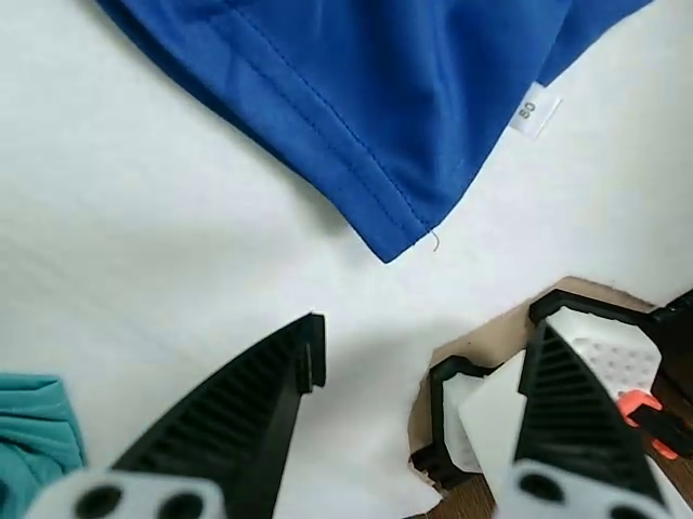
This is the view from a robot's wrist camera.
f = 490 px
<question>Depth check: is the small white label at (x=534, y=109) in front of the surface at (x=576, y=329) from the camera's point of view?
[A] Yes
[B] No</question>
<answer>A</answer>
